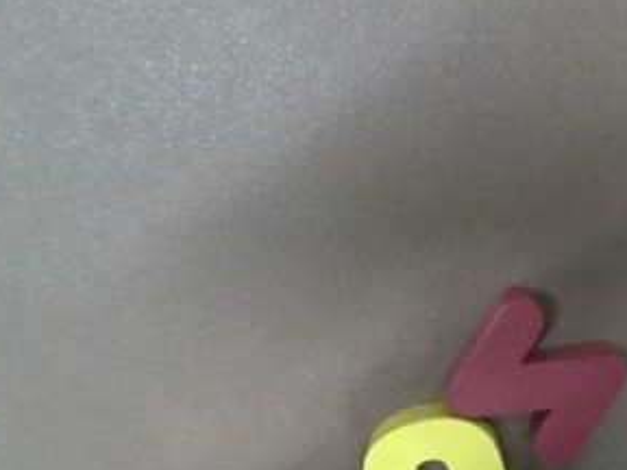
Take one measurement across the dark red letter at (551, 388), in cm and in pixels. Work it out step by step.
Actual span ≈ 2.5 cm
Opposite edges: (474, 338), (600, 419)
Apparent span = √((600 - 474)² + (419 - 338)²) = 150 px
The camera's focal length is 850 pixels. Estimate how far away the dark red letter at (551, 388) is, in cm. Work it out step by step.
Depth = focal length × actual span / apparent span = 850 × 2.5 / 150 = 14.2 cm
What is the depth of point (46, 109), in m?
0.136
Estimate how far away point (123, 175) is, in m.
0.137
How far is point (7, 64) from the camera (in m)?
0.135
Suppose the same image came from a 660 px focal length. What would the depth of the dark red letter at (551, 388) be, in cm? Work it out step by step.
Depth = focal length × actual span / apparent span = 660 × 2.5 / 150 = 11.0 cm
